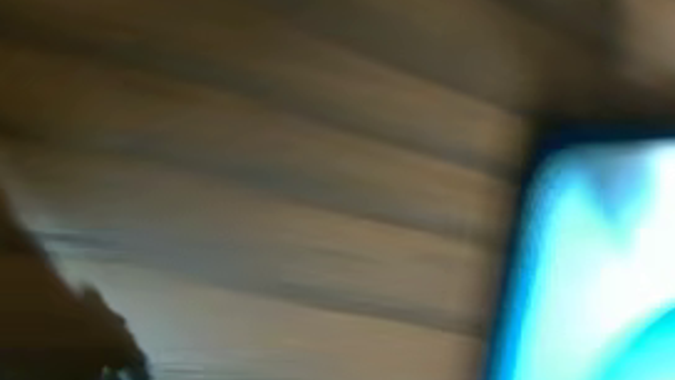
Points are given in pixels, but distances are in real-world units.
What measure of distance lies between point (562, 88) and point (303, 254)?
1.68 inches

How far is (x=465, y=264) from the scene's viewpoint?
0.12 meters

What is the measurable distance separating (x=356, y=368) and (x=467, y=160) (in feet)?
0.11

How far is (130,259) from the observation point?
0.310 feet

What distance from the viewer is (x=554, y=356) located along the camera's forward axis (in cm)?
12.1

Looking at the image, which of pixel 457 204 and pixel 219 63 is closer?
pixel 219 63

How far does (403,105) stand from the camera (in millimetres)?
101

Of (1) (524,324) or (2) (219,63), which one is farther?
(1) (524,324)

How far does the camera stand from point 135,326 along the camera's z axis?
9.8 cm

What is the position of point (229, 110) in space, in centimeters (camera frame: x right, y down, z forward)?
(-1.2, -0.9, 9.2)

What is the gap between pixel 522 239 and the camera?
11.5 centimetres

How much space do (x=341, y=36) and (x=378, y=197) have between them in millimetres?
22

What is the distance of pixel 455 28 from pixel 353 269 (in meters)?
0.03

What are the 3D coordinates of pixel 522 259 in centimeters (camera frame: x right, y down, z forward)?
(2.7, 1.0, 11.5)

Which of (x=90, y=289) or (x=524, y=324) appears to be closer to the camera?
(x=90, y=289)

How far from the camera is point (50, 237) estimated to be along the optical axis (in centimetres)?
9.0

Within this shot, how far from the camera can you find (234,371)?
10.6cm

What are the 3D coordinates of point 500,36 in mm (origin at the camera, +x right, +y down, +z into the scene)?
(21, -20, 103)

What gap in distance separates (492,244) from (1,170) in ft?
0.21

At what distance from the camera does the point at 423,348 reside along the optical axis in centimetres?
11.8

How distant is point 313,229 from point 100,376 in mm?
30
